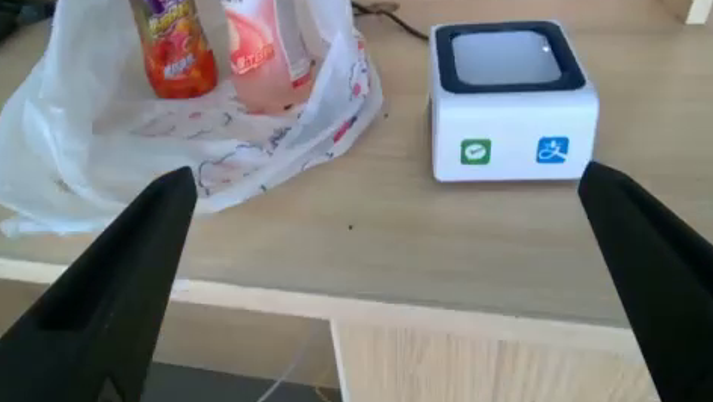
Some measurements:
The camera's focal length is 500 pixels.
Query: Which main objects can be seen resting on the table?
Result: A plastic bag, two drink bottles, a boxy device and a dark cable.
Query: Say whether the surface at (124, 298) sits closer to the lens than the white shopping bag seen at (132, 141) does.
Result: Yes
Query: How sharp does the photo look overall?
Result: The photo looks somewhat soft and low in resolution, with fine details slightly blurred.
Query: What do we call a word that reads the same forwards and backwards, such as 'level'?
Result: A word that reads the same in both directions is called a palindrome.
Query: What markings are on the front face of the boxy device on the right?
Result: It has a green square logo with a white check mark symbol and a blue square logo with a white symbol.
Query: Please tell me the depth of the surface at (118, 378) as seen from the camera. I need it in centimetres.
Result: Approximately 8.0 cm.
